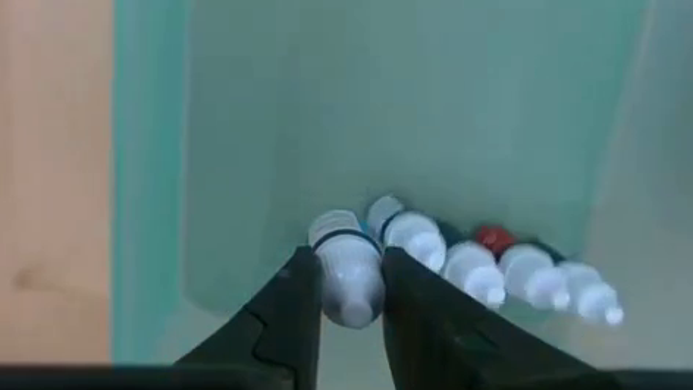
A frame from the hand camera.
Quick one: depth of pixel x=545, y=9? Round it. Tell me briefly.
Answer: It's roughly 18 cm from the lens.
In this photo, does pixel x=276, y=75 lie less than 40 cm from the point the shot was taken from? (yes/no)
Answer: yes
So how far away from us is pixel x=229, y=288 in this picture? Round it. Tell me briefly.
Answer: Pixel x=229, y=288 sits about 18 cm away.
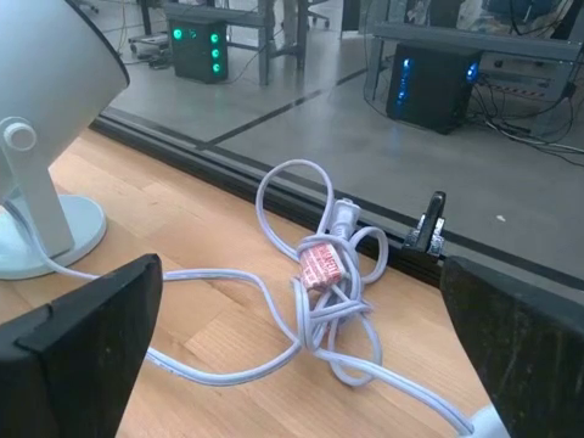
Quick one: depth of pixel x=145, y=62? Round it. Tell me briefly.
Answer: It's roughly 369 cm from the lens.
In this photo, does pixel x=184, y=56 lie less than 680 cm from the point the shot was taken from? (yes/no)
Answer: yes
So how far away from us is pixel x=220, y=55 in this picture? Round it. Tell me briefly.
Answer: Pixel x=220, y=55 sits about 330 cm away.
